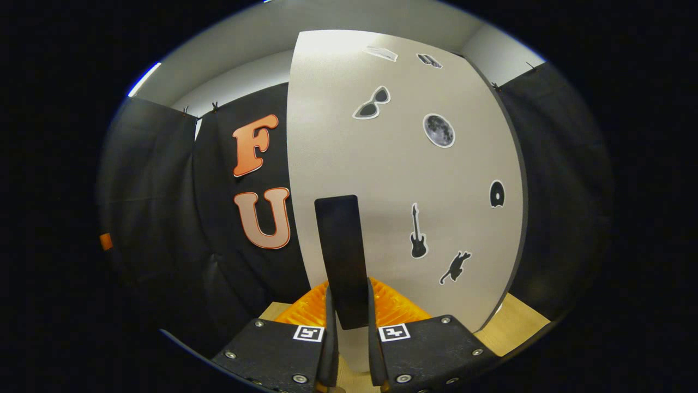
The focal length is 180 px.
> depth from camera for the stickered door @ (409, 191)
16.4 centimeters
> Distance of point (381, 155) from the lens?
16.0 centimeters
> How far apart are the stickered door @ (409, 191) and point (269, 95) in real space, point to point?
99.3 centimeters
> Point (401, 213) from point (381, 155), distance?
6.5 centimeters
